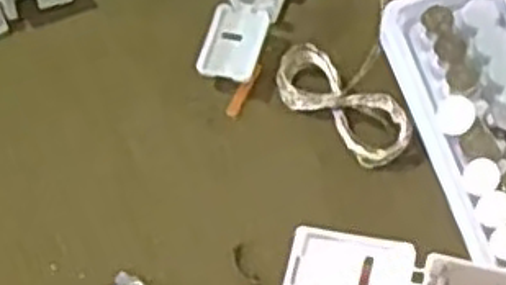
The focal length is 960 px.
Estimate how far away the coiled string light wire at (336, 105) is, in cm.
33.0
